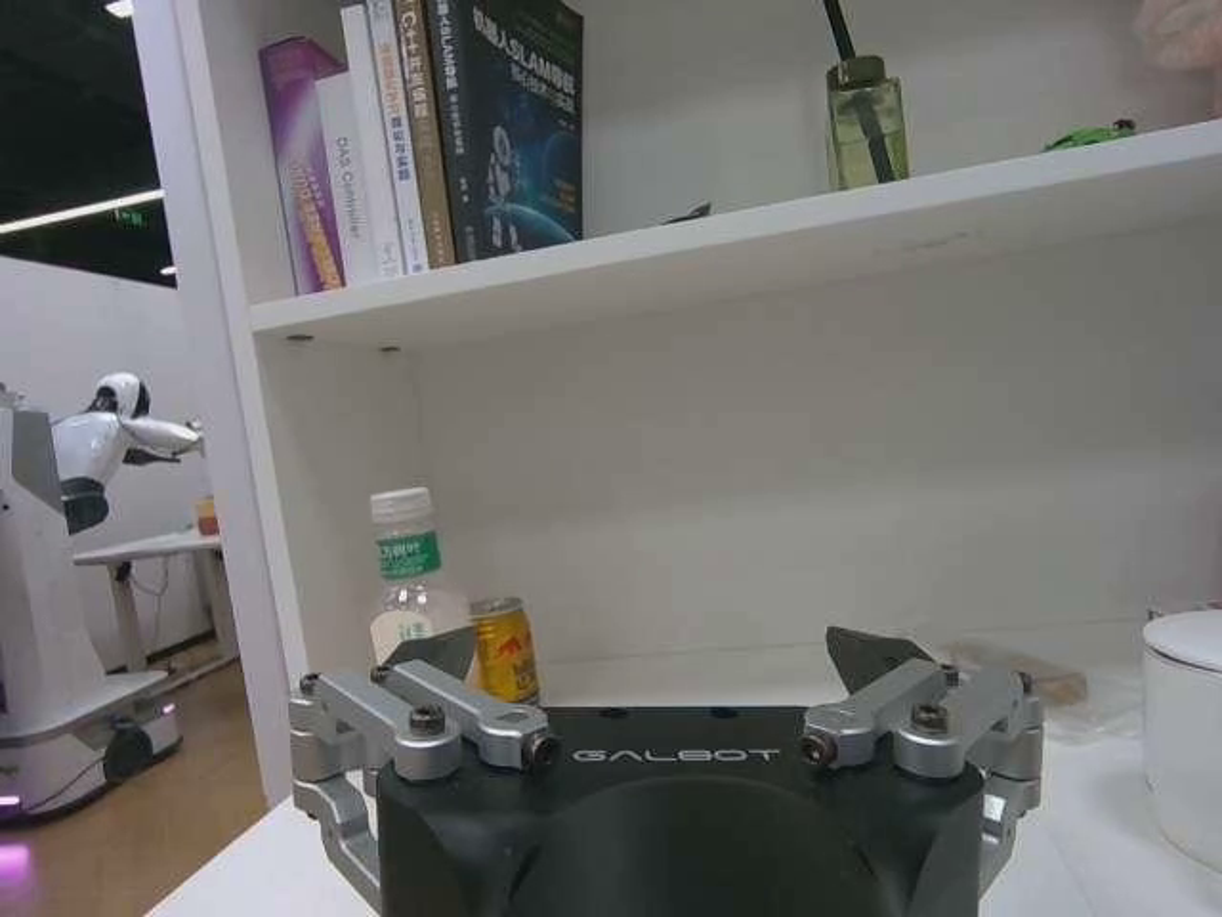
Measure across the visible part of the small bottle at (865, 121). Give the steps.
Real size ≈ 4.9 cm
Endpoints: (829, 123), (903, 120)
Size in pixels = √((903 − 829)² + (123 − 120)²) = 74 px
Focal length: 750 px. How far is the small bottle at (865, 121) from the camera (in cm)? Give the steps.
Depth = focal length × real size / size in pixels = 750 × 4.9 / 74 = 49.7 cm
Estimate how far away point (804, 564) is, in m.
0.69
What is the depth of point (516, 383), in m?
0.73
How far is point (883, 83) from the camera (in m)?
0.51
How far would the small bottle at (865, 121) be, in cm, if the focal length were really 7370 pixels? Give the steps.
Depth = focal length × real size / size in pixels = 7370 × 4.9 / 74 = 488.0 cm
